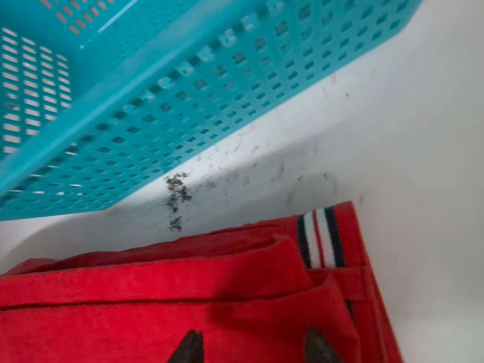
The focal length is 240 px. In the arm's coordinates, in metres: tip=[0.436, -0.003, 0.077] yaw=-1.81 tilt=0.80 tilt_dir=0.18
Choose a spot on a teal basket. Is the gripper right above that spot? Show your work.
Teal basket: at (86, 128)
Spot straight below the gripper: (263, 332)
Gap right in the picture: about -0.052 m
Gap up in the picture: about 0.076 m
Picture right, in the arm's axes = (cos(yaw), sin(yaw)) = (cos(-1.81), sin(-1.81)) = (-0.237, -0.972)
Picture up, in the arm's axes = (-sin(yaw), cos(yaw)) = (0.972, -0.237)
Move = gap right * picture right + gap up * picture up = -0.052 * (-0.237, -0.972) + 0.076 * (0.972, -0.237) = (0.086, 0.033) m
Goal = tip + move = (0.436, -0.003) + (0.086, 0.033) = (0.522, 0.030) m
Distance to move = sqrt(0.086^2 + 0.033^2) = 0.092 m
Lined up (within 0.02 m)? 0.092 >= 0.02, so no
